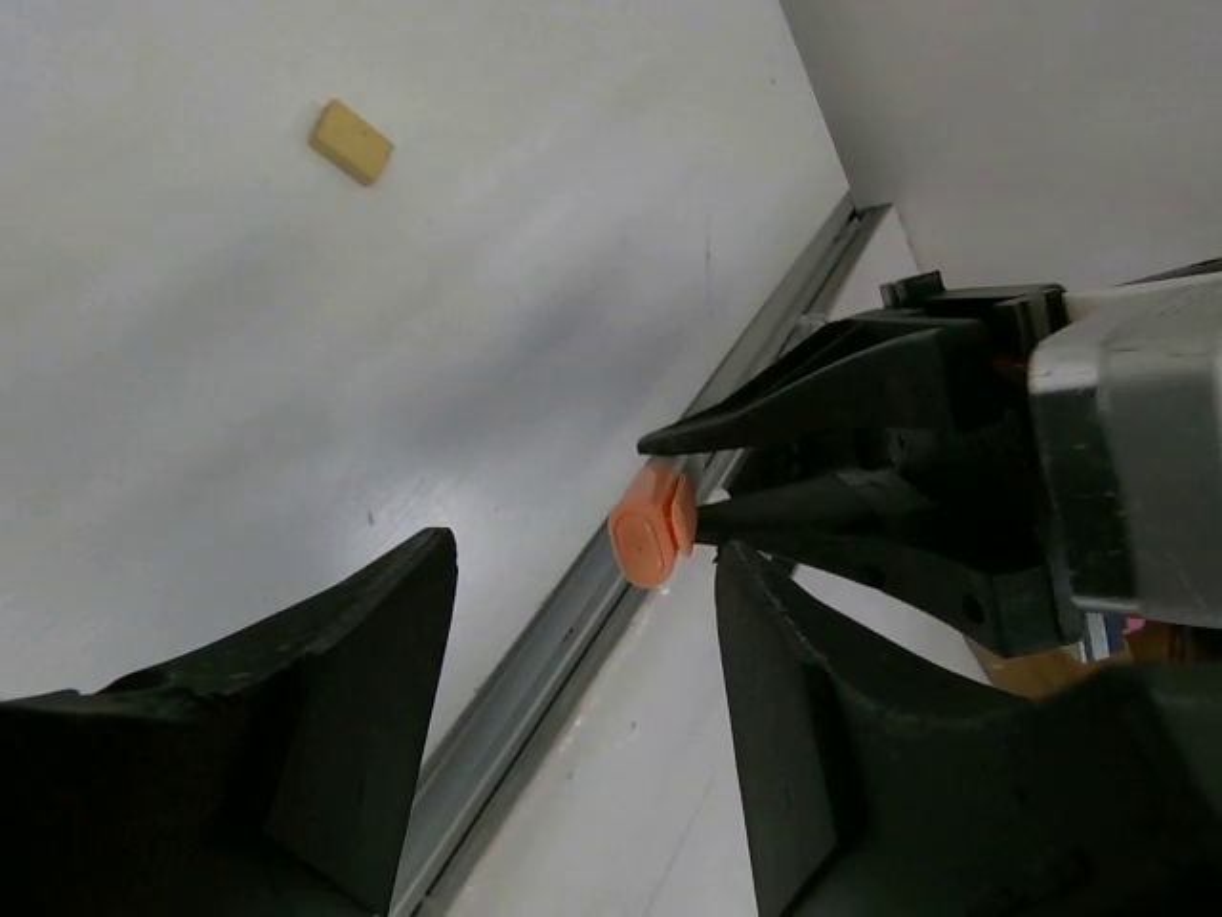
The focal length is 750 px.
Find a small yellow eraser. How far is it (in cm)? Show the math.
Location: (354, 142)
Endpoints: (335, 164), (365, 122)
Apparent size = √((365 − 335)² + (164 − 122)²) = 52 px
Real size ≈ 2.4 cm
Distance from the camera = focal length × real size / apparent size = 750 × 2.4 / 52 = 34.6 cm
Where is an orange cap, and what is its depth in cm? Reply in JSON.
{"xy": [650, 530], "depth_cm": 18.6}
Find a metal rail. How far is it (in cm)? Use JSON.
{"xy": [573, 631], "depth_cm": 44.4}
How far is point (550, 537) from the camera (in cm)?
42.9
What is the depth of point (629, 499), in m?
0.190
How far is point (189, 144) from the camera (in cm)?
30.0
